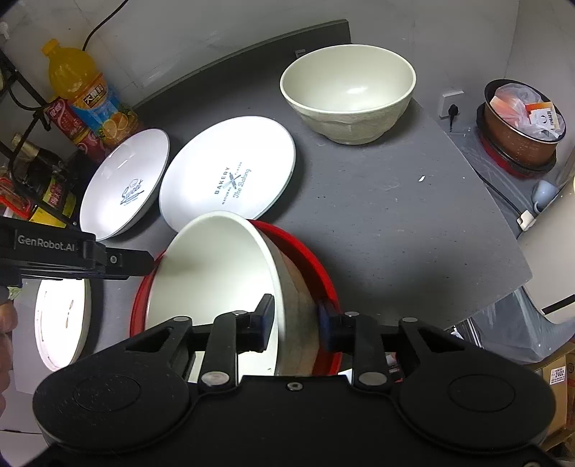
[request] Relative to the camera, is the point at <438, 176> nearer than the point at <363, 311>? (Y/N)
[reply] N.
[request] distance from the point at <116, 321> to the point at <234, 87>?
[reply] It's about 16.4 inches.
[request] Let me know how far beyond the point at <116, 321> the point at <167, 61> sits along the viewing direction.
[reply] Approximately 3.6 inches.
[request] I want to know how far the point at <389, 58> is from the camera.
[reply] The point at <389, 58> sits about 10.0 inches away.
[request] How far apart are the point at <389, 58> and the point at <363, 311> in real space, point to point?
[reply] Straight line: 11.2 inches.
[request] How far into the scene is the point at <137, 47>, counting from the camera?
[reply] Close to 12.4 inches.
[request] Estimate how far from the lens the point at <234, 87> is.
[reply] Maybe 16.3 inches.
